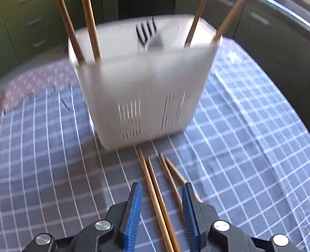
From the camera's point of view, is pixel column 176, row 4 or the white slotted utensil caddy at pixel column 143, row 91 farther away?
A: pixel column 176, row 4 B: the white slotted utensil caddy at pixel column 143, row 91
Answer: A
Distance, the white slotted utensil caddy at pixel column 143, row 91 to the fork at pixel column 150, row 36?
A: 3 inches B: 1 inch C: 9 inches D: 5 inches
Answer: A
Estimate, in the real 3D scene, the distance from pixel column 57, row 126 to pixel column 113, row 106.
A: 6 inches B: 13 inches
Answer: A
Looking at this photo, would you say the fork at pixel column 150, row 36 is nearer to the camera than pixel column 24, row 16?
A: Yes B: No
Answer: A
Work out how far pixel column 24, row 16 is from pixel column 63, row 86.
A: 55 inches B: 91 inches
Answer: A
Please determine whether pixel column 63, row 86 is closer to the camera than pixel column 57, row 126.
A: No B: Yes
Answer: A
